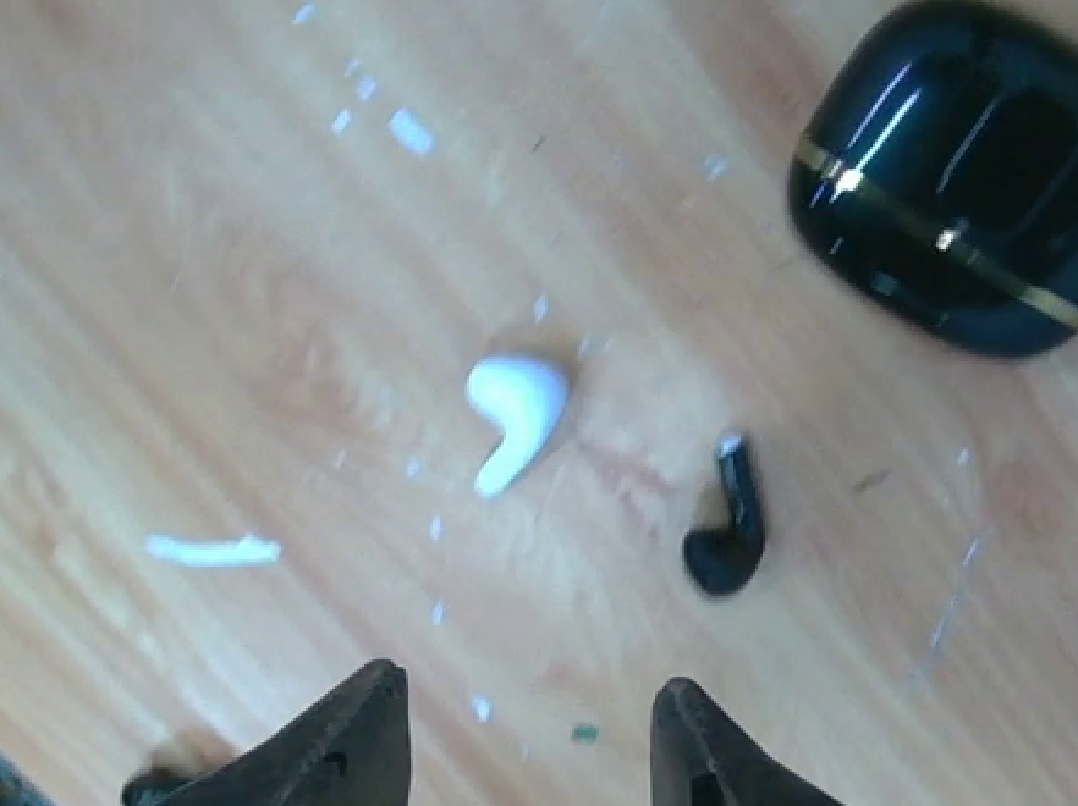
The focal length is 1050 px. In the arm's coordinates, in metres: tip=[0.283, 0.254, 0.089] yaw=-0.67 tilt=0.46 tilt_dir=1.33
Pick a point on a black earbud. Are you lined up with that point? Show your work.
Black earbud: at (719, 553)
Going straight down, the gripper lands at: (614, 493)
Error right in the image: about 0.023 m
Error up in the image: about -0.008 m
Image right, in the arm's axes = (cos(yaw), sin(yaw)) = (cos(-0.67), sin(-0.67)) = (0.784, -0.621)
Image up, in the arm's axes = (-sin(yaw), cos(yaw)) = (0.621, 0.784)
Move = error right * image right + error up * image up = 0.023 * (0.784, -0.621) + (-0.008) * (0.621, 0.784) = (0.013, -0.021) m
Target = tip + move = (0.283, 0.254) + (0.013, -0.021) = (0.296, 0.233) m
Length of the move = sqrt(0.013^2 + (-0.021)^2) = 0.025 m
Lined up (within 0.02 m)? 0.025 >= 0.02, so no
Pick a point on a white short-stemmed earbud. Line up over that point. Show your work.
White short-stemmed earbud: at (517, 382)
Going straight down, the gripper lands at: (614, 493)
Error right in the image: about -0.017 m
Error up in the image: about 0.025 m
Image right, in the arm's axes = (cos(yaw), sin(yaw)) = (cos(-0.67), sin(-0.67)) = (0.784, -0.621)
Image up, in the arm's axes = (-sin(yaw), cos(yaw)) = (0.621, 0.784)
Move = error right * image right + error up * image up = -0.017 * (0.784, -0.621) + 0.025 * (0.621, 0.784) = (0.002, 0.030) m
Target = tip + move = (0.283, 0.254) + (0.002, 0.030) = (0.285, 0.284) m
Length of the move = sqrt(0.002^2 + 0.030^2) = 0.030 m
Lined up already (within 0.02 m)? 0.030 >= 0.02, so no
